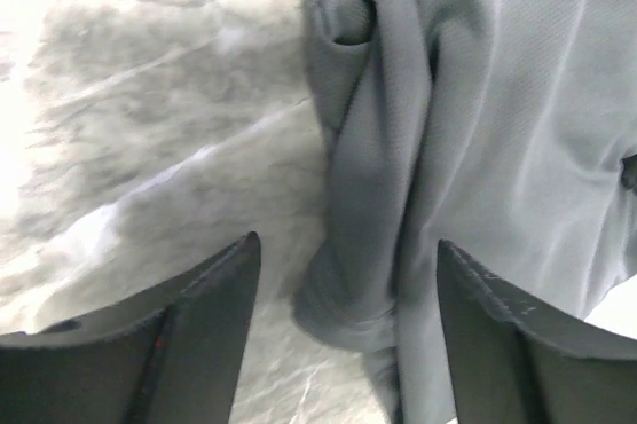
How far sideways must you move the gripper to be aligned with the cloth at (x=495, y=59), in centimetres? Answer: Right: 5.0cm.
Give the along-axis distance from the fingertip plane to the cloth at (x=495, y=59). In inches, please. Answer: 2.1in.
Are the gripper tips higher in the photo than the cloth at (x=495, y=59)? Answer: No.
